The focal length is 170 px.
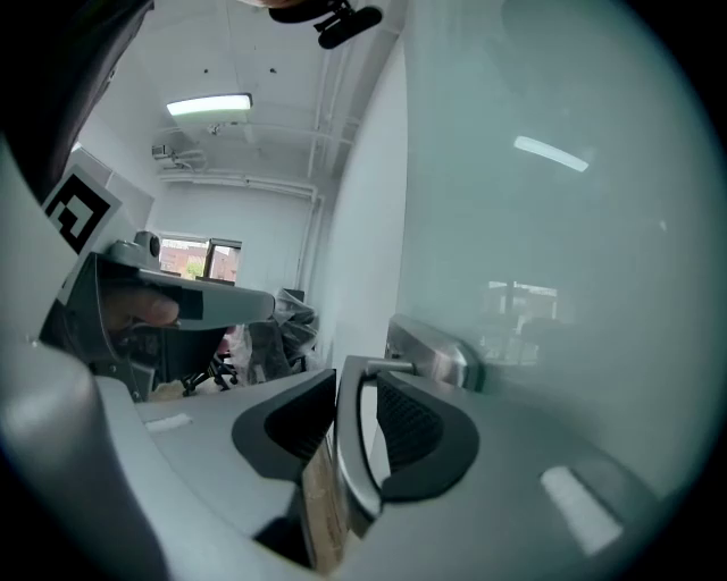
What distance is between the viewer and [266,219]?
9.697ft

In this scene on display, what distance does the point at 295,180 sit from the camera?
9.227ft

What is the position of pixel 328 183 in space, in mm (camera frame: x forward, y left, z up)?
(3223, 646, 2204)

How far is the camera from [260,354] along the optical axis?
1.204 m

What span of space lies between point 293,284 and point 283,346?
1.954 metres

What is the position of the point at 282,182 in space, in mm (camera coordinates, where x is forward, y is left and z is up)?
(2687, 1415, 1951)

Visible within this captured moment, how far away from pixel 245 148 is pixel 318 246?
104.10 inches

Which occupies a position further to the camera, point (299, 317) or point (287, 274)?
point (287, 274)

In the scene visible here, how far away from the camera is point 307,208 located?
3.182 m

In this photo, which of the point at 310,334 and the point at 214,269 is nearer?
the point at 310,334

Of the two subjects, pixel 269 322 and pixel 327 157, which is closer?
pixel 269 322

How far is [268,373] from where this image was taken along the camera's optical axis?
1.245 m

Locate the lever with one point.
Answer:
(354, 454)

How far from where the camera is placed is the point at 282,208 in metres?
3.037

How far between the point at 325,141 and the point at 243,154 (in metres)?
1.848

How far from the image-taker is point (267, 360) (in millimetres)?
1233

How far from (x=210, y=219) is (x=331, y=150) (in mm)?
2668

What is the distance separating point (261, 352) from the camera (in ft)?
3.960
